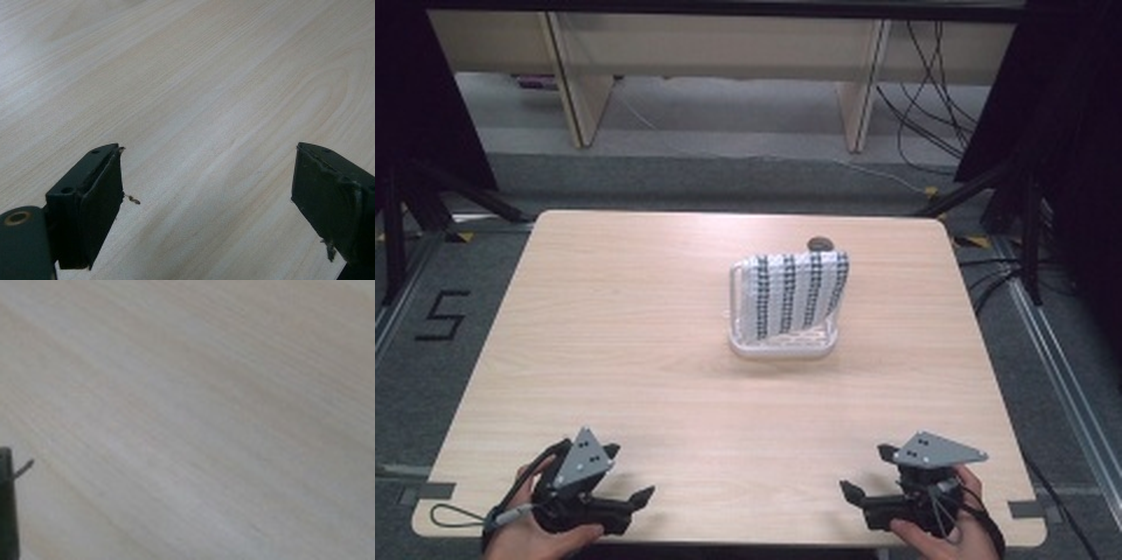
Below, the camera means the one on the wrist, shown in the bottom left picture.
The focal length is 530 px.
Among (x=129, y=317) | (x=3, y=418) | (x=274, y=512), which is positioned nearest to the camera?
(x=274, y=512)

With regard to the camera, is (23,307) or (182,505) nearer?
(182,505)

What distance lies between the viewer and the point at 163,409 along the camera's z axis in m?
0.17

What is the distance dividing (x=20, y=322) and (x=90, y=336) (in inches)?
1.13

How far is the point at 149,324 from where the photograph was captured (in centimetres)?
18.7

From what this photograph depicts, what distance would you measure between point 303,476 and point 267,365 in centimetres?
4.2

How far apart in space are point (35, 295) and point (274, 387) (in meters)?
0.10

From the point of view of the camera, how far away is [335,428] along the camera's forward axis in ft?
0.52

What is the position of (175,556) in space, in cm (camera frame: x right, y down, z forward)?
(-0.3, 3.7, 13.9)

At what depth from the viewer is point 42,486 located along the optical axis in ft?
0.50

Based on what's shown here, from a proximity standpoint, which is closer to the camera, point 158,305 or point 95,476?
point 95,476

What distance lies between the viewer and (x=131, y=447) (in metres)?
0.16

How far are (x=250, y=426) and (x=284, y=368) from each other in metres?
0.03

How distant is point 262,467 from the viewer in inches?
6.01

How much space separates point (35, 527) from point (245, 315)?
10.1 cm

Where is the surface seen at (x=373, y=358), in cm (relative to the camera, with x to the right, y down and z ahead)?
(5.9, -1.9, 17.2)

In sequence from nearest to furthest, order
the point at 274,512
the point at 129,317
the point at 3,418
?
the point at 274,512 → the point at 3,418 → the point at 129,317

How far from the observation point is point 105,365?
178 millimetres

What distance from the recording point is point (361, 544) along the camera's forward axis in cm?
13.8

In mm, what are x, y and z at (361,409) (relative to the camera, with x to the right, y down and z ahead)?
(52, -3, 161)

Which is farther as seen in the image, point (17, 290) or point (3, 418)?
point (17, 290)

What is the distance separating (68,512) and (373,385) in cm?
10.0

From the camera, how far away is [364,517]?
142 millimetres
